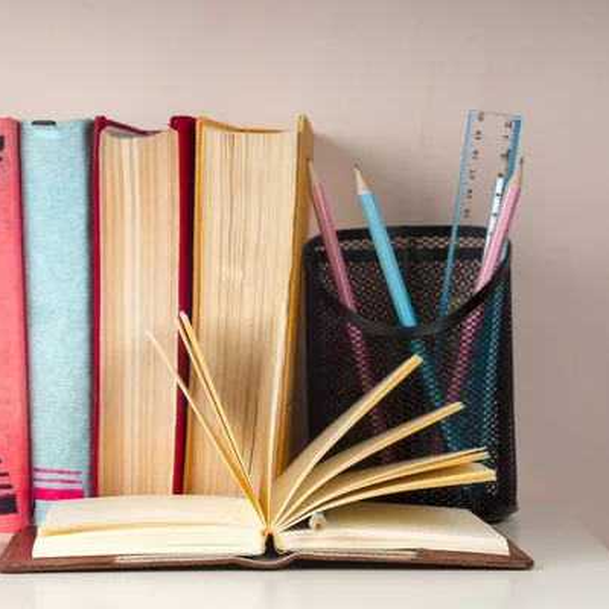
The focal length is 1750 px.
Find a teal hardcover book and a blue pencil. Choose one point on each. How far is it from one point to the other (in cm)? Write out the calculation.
Teal hardcover book: pixel (60, 305), depth ≈ 85.6 cm
Blue pencil: pixel (398, 293), depth ≈ 86.0 cm
Offset in the image plane ≈ 16.6 cm
Depth offset = 86.0 - 85.6 = 0.4 cm
Total distance = √(offset in the image plane² + depth offset²) = √(16.6² + 0.4²) = 16.6 cm
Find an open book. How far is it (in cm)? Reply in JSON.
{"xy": [285, 501], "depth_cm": 76.7}
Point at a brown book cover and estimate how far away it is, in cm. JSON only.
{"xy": [270, 559], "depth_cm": 76.8}
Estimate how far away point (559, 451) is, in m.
0.957
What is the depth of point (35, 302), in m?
0.857
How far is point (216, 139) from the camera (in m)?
0.842
